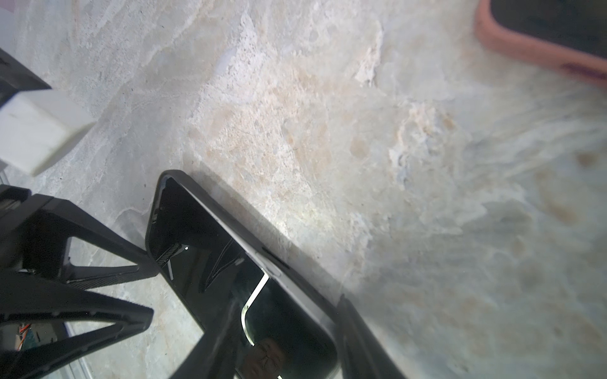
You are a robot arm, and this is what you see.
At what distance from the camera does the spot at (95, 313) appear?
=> Close to 11.6 centimetres.
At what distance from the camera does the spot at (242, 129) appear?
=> Close to 13.2 centimetres.
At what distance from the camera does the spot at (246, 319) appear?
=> Close to 11.7 centimetres.
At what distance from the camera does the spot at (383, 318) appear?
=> Close to 9.9 centimetres.
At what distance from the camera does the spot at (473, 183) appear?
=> Close to 8.2 centimetres.
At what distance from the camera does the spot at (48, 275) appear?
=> Close to 14.5 centimetres.
